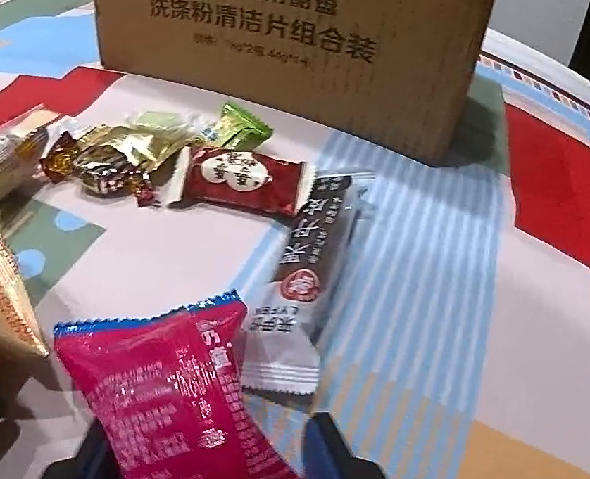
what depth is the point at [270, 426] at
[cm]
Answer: 11.9 centimeters
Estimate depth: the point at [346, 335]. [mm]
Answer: 146 millimeters
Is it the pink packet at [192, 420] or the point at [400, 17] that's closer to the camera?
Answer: the pink packet at [192, 420]
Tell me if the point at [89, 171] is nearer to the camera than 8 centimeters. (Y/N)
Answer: N
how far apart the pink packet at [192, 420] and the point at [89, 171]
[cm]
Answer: 12.5 centimeters
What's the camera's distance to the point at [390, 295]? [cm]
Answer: 16.1 centimeters
